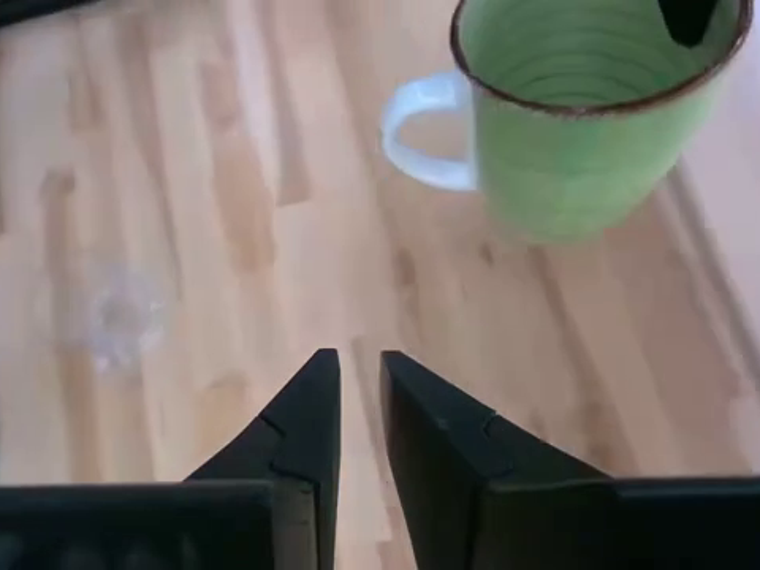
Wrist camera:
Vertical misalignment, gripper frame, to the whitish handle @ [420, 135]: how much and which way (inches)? 0.7 inches up.
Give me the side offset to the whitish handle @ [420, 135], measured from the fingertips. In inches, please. 3.1 inches to the right.
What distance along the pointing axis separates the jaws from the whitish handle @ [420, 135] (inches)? Around 15.1 inches.
